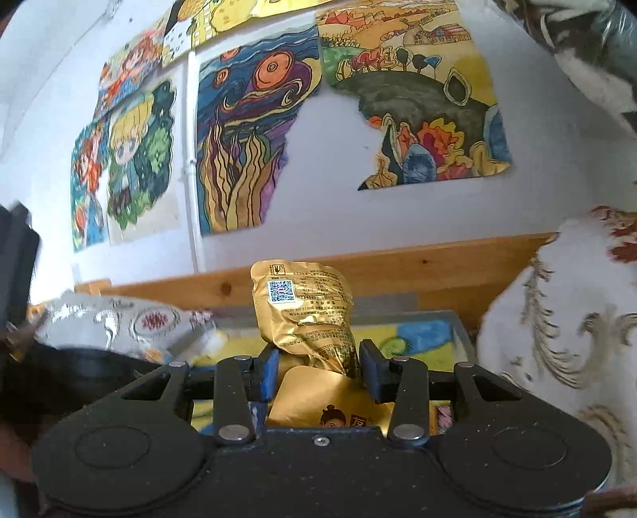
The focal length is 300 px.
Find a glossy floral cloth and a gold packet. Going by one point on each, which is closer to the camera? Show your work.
Glossy floral cloth: at (558, 333), depth ~ 17.5 cm
Gold packet: at (303, 303), depth ~ 14.1 cm
Depths: 14.1 < 17.5
Closer: gold packet
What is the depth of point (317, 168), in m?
0.437
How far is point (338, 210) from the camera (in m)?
0.438
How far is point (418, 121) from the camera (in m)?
0.382
